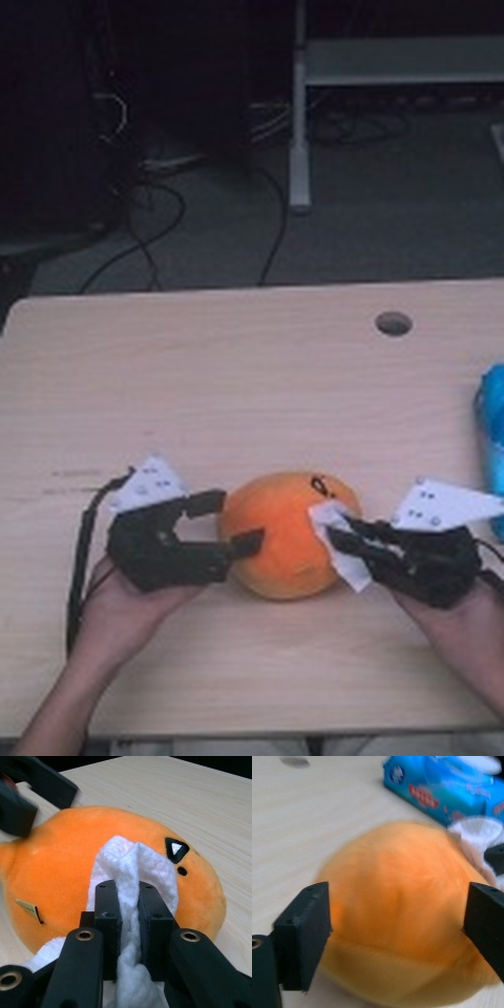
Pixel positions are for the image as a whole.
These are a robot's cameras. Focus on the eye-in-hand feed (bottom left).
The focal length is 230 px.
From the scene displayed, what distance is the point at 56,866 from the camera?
115 millimetres

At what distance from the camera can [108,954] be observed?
0.076 meters

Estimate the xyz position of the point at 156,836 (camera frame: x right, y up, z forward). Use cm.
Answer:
(1.7, 2.6, 13.4)

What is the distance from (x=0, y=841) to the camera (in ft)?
0.939

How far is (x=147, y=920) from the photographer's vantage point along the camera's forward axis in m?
0.076

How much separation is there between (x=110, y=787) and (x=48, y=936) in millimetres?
373

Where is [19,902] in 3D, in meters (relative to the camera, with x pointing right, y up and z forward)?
(-0.060, -0.012, 0.123)

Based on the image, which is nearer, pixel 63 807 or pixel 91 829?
pixel 91 829

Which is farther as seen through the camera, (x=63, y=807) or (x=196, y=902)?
(x=63, y=807)

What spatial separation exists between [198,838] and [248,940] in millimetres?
150

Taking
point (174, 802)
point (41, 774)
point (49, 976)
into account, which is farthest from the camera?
point (174, 802)

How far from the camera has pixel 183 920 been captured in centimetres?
11.7

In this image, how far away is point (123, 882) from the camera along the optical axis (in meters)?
0.096

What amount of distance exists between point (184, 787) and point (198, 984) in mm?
436

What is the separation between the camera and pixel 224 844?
0.295m

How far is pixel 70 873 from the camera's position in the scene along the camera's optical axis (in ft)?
0.370
